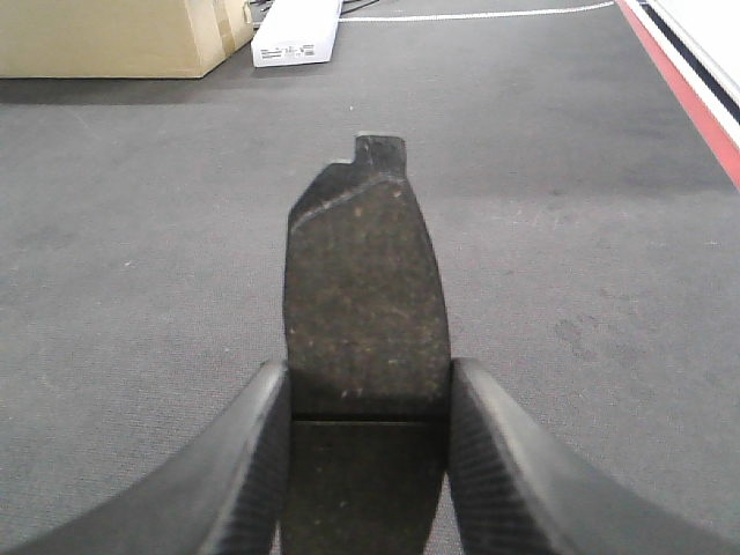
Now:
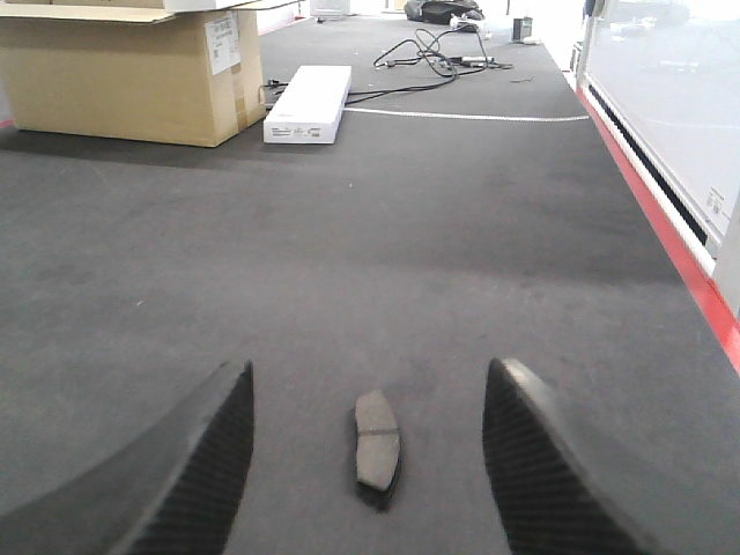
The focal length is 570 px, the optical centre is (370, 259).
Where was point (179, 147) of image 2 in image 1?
[163, 81]
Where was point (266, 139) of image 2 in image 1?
[256, 63]
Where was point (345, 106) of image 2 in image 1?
[340, 17]
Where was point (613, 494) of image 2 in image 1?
on the gripper
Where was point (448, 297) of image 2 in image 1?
[466, 229]
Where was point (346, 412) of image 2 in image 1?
hidden
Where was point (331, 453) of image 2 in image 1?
hidden
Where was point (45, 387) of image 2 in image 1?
[30, 370]
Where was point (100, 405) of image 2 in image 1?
[89, 385]
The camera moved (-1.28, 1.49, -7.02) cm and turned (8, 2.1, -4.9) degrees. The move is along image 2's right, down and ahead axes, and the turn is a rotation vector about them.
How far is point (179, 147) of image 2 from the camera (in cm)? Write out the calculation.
In image 1: (163, 81)
Lens distortion: small
Corrected for the turn = (163, 81) rotated by (-8, -2.1, 4.9) degrees = (159, 146)
Disparity in x = 159 - 179 = -20 px
Pixels from centre = 159 - 370 = -211 px
Depth = (focal length * move right - pixels from centre * move ahead) / disparity = (570 * (-1.28) - (-211) * (-7.02)) / (-20) = (-729.6 - 1481.22) / (-20) = -2210.82 / (-20) = 110.5 cm
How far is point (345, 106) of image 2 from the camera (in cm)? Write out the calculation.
In image 1: (340, 17)
Lens distortion: small
Corrected for the turn = (340, 17) rotated by (-8, -2.1, 4.9) degrees = (337, 103)
Disparity in x = 337 - 345 = -8 px, too small to triangulate
Depth by eye: about 140.0 cm
